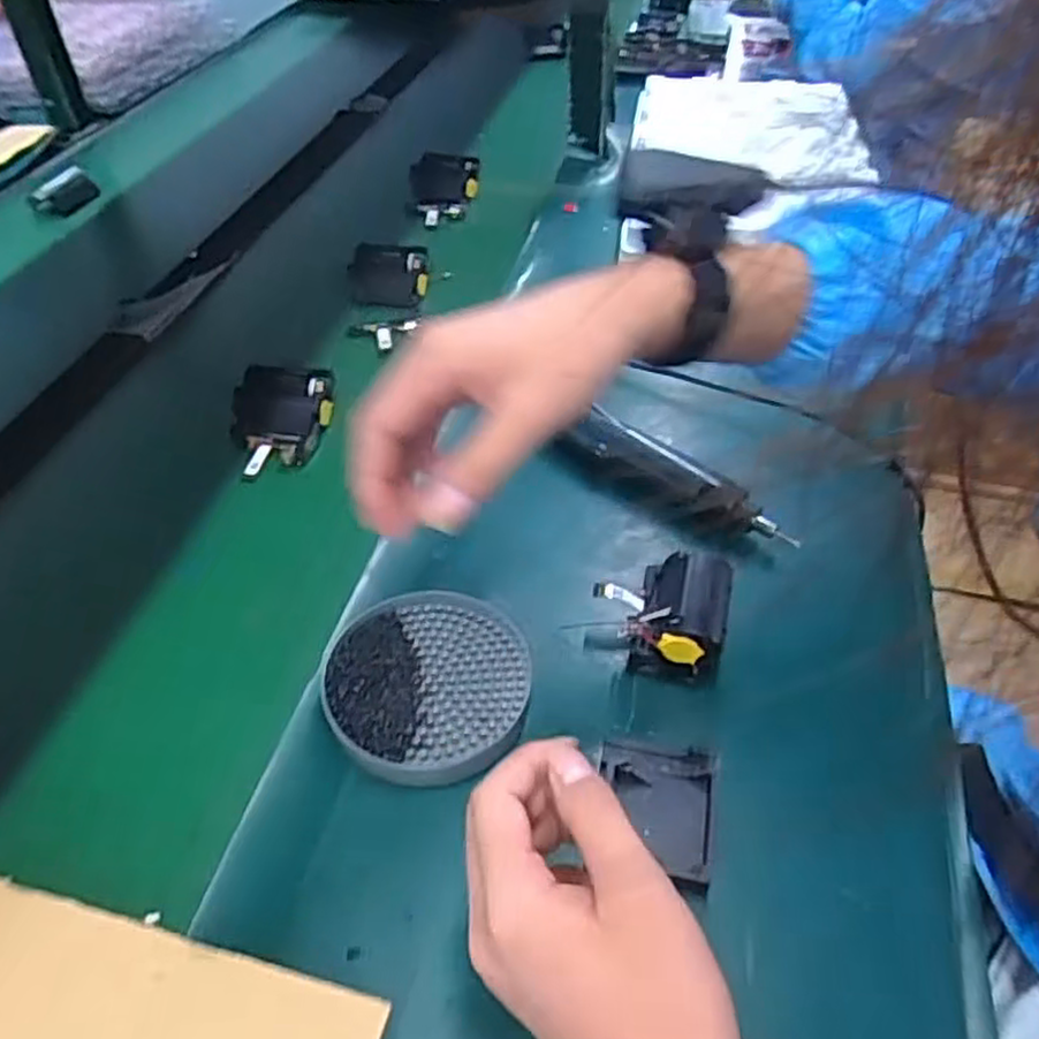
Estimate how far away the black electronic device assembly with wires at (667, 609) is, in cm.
49.3
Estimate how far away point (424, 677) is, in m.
0.462
